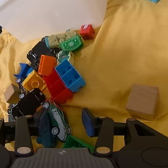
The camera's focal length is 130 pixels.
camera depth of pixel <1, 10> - 21.4 cm
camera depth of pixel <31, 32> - 28.4 cm
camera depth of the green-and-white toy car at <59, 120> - 14.2 cm
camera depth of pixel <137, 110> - 12.5 cm
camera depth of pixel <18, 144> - 5.8 cm
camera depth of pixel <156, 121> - 13.0 cm
